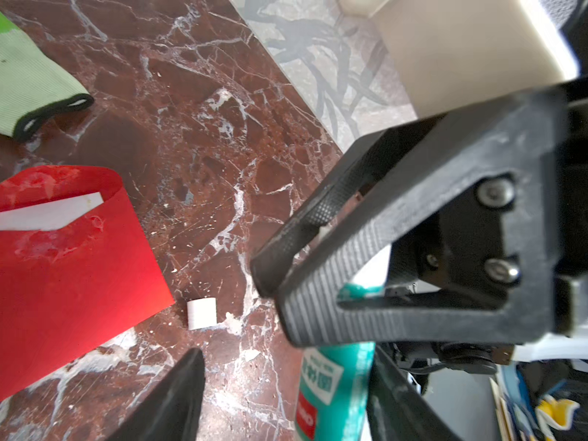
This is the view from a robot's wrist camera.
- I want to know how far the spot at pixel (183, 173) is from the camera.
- 26.6 centimetres
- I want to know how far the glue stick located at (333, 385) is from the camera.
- 7.8 centimetres
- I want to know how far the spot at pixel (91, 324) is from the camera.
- 17.4 centimetres
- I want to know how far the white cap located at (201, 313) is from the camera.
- 21.0 centimetres
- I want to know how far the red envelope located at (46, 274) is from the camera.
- 16.6 centimetres
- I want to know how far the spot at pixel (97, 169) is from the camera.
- 19.1 centimetres
